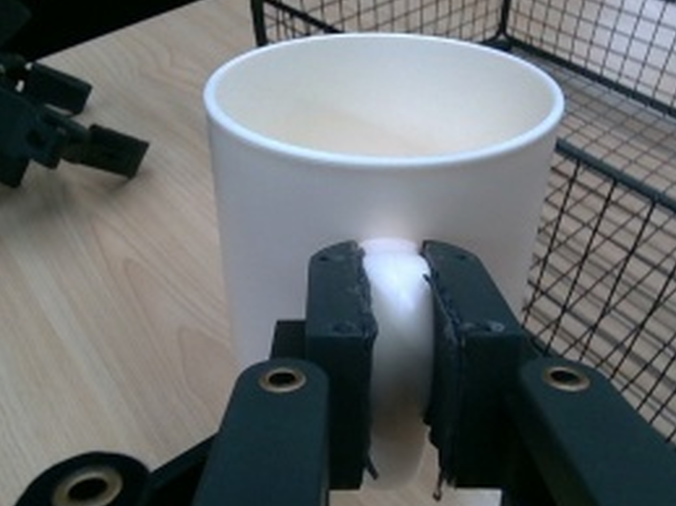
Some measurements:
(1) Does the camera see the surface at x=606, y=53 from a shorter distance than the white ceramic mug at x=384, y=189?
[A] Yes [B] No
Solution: B
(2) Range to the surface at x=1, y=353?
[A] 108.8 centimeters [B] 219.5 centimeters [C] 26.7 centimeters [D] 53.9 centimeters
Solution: C
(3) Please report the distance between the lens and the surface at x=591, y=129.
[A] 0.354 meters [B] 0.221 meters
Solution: A
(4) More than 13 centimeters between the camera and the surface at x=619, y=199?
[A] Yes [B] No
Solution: A
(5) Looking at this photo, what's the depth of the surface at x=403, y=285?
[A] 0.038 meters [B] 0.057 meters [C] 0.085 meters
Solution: C
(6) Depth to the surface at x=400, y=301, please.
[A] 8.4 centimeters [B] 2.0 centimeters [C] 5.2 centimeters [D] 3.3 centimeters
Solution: A
